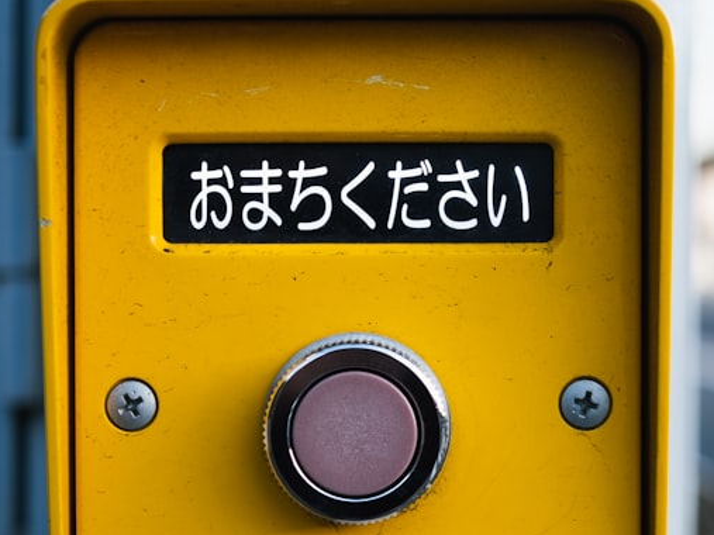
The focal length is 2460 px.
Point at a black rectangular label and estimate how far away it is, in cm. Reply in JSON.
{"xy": [359, 193], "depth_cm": 53.5}
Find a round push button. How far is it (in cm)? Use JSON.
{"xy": [357, 428], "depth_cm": 51.7}
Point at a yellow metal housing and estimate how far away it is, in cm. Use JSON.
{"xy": [326, 292], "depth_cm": 52.9}
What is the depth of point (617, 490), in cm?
53.3
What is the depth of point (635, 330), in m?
0.533
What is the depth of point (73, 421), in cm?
53.4
